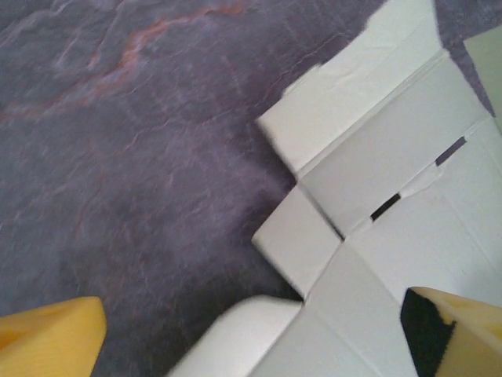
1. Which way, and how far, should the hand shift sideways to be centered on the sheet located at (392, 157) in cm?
Should be 7.4 cm right.
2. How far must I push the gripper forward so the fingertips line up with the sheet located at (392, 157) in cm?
Roughly 8.4 cm ahead of the tips.
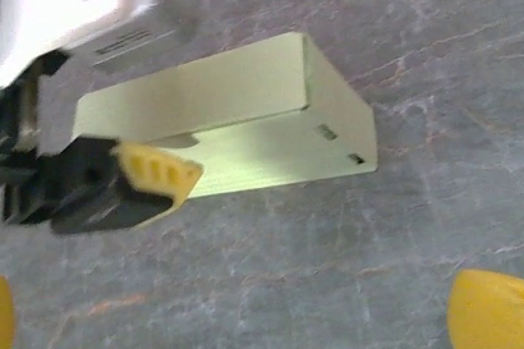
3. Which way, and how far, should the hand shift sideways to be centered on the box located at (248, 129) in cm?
Should be 1.0 cm right.
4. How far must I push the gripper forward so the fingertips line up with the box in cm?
Roughly 14.5 cm ahead of the tips.
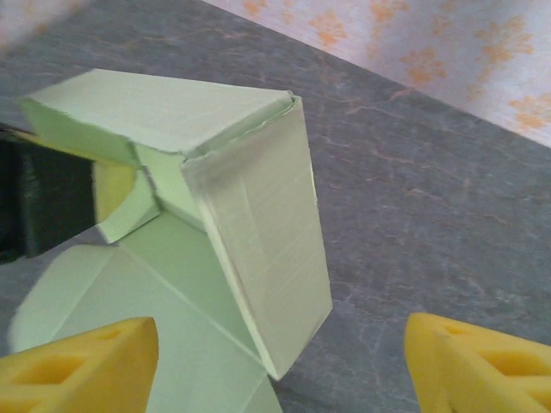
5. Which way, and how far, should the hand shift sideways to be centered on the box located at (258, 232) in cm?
Should be 0.6 cm left.
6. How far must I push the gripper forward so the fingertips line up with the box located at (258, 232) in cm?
Roughly 1.6 cm ahead of the tips.
